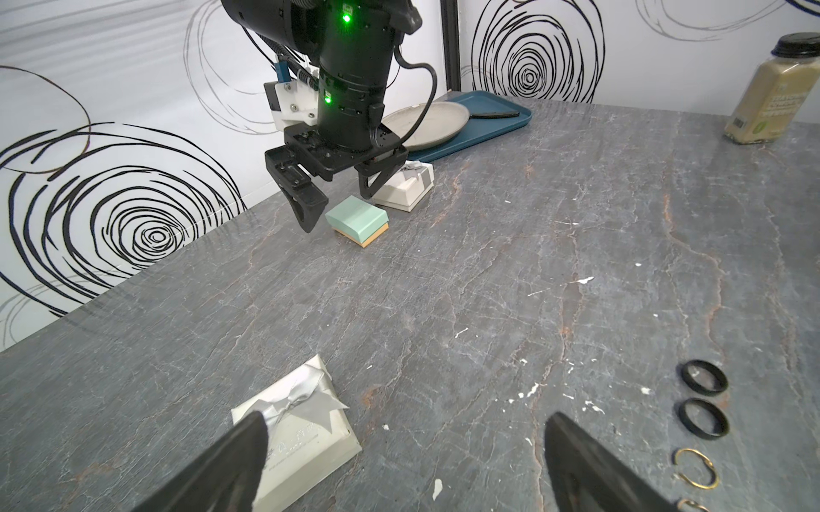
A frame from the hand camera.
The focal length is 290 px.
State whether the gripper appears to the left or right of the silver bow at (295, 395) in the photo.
right
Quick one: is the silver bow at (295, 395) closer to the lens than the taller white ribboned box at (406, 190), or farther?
closer
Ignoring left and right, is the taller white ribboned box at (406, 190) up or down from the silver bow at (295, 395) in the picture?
up
